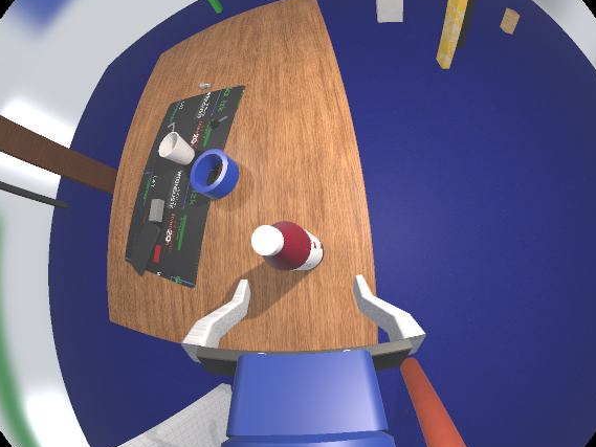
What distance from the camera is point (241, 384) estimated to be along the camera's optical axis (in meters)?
0.064

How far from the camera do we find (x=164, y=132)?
0.581m

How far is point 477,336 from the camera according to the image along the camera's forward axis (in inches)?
29.54

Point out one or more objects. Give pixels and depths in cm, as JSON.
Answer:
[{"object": "key", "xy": [216, 123], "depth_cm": 51.5}, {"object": "block", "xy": [156, 210], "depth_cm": 48.9}, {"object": "cup", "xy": [178, 152], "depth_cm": 45.9}, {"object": "bottle", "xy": [290, 248], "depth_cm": 24.4}, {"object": "phone", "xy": [145, 246], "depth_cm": 50.0}]

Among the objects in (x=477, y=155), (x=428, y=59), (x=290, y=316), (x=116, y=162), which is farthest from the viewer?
(x=116, y=162)

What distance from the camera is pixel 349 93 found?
1.167 meters

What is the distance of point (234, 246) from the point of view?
438 millimetres

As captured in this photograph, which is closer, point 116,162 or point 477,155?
point 477,155

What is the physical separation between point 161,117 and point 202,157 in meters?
0.372

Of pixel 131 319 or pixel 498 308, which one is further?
pixel 498 308

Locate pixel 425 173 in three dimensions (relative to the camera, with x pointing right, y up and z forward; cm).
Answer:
(63.1, 24.9, 97.3)

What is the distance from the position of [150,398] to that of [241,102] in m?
2.107

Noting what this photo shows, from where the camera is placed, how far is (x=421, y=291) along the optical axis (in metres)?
0.883

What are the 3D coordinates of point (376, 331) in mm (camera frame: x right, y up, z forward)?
(134, -184, 338)

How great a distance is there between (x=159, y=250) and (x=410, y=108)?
1341 mm

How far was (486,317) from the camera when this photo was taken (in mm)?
755

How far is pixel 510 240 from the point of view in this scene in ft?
2.571

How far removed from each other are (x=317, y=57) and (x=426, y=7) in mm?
2096
